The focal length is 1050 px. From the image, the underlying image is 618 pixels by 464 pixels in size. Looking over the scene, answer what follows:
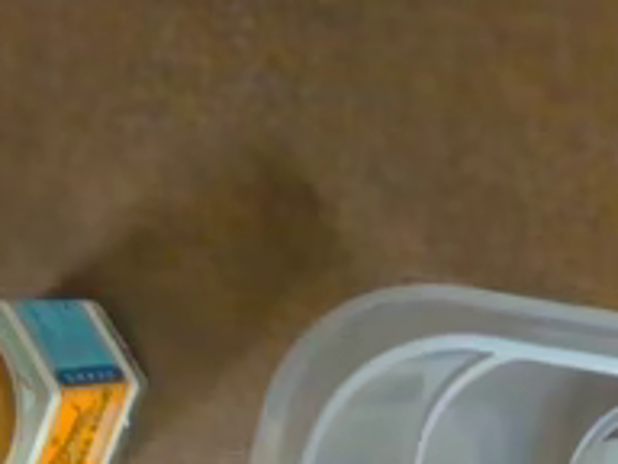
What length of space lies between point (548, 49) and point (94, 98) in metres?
0.11

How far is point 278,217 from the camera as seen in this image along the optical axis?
23.3 cm

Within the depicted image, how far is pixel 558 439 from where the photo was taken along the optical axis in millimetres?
202

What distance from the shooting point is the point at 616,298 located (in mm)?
199

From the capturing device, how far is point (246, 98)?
0.785 ft

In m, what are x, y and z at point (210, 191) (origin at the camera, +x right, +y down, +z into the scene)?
(-0.020, -0.009, 0.241)

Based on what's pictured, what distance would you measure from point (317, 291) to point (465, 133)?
0.152ft

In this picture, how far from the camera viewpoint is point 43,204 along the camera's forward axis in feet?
0.85

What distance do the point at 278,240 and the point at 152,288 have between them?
3.3 cm

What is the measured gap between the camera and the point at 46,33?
263 millimetres

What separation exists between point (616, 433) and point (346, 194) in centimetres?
7.6

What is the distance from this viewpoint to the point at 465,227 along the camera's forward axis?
214 millimetres

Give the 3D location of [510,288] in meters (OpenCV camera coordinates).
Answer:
(0.041, 0.011, 0.209)

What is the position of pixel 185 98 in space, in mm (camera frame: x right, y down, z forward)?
(-26, -30, 246)

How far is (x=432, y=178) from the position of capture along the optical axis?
8.58 inches

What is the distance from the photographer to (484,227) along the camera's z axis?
0.21 metres
